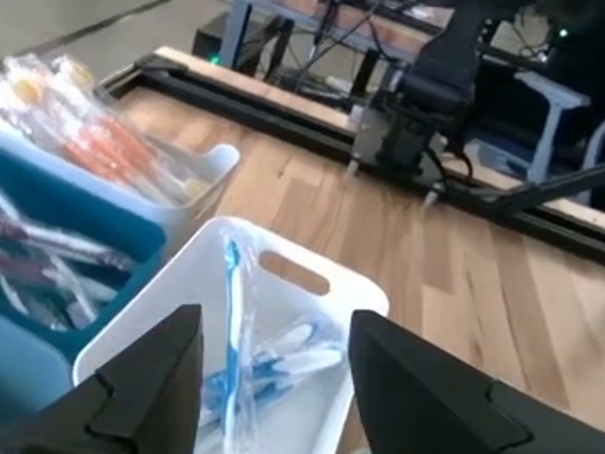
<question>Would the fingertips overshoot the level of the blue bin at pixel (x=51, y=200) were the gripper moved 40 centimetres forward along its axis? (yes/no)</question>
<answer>yes</answer>
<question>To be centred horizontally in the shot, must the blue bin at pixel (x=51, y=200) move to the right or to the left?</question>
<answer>right</answer>
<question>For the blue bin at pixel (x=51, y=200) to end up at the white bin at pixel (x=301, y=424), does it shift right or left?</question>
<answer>right</answer>
